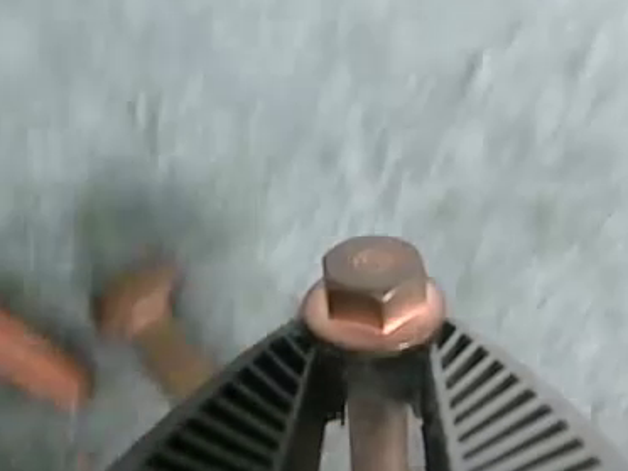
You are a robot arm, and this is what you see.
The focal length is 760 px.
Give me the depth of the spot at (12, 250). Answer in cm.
~17.1 cm.
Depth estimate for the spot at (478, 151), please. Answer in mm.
~189 mm.
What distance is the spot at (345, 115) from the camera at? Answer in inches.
~7.4 in.
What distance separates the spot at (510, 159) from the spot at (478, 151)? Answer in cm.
~0.9 cm.
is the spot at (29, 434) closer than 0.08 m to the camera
No.
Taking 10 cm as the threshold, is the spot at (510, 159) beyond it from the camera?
Yes.
